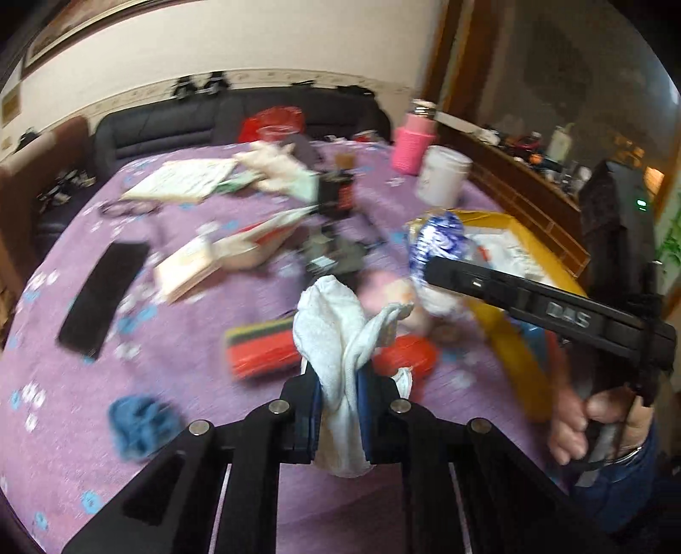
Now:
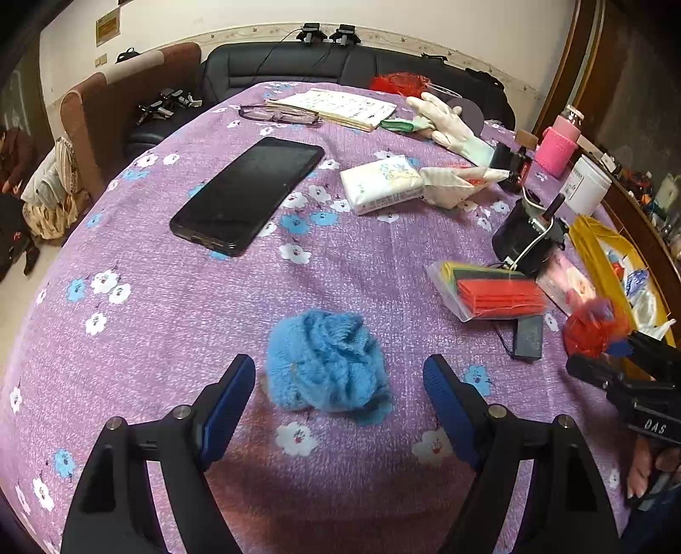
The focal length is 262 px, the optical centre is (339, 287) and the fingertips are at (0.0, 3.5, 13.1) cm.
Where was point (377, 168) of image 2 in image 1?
[182, 253]
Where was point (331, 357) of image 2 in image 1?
[129, 427]
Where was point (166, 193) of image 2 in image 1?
[53, 310]
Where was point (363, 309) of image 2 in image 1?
[170, 384]
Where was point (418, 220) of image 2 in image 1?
[222, 290]
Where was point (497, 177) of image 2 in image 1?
[299, 218]
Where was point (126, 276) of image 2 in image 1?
[40, 385]
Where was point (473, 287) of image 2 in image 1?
[242, 351]
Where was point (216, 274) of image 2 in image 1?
[87, 376]
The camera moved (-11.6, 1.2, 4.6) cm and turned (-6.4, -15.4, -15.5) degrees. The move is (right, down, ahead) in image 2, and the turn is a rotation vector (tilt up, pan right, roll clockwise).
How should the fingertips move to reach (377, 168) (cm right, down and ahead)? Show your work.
Match in image 1: (182, 253)
Lens distortion: too large to triangulate
Depth by eye ≈ 21.5 cm
Right of the camera ≈ 3.4 cm
Down from the camera ≈ -10.6 cm
From the fingertips = (right, down, depth) - fingertips = (3.4, -10.6, 21.5) - (0.0, 3.5, 13.1) = (3.4, -14.1, 8.4) cm
Would the fingertips close on that exact spot? no
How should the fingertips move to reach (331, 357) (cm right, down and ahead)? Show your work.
Match in image 1: (129, 427)
Lens distortion: too large to triangulate
Depth by eye ≈ 10.5 cm
Right of the camera = (x - centre x) · depth / focal length = (331 - 339) · 10.5 / 262 = -0.3 cm
Down from the camera = (y - centre y) · depth / focal length = (357 - 287) · 10.5 / 262 = 2.8 cm
From the fingertips = (right, down, depth) - fingertips = (-0.3, 2.8, 10.5) - (0.0, 3.5, 13.1) = (-0.3, -0.7, -2.6) cm
Would the fingertips close on that exact spot? maybe
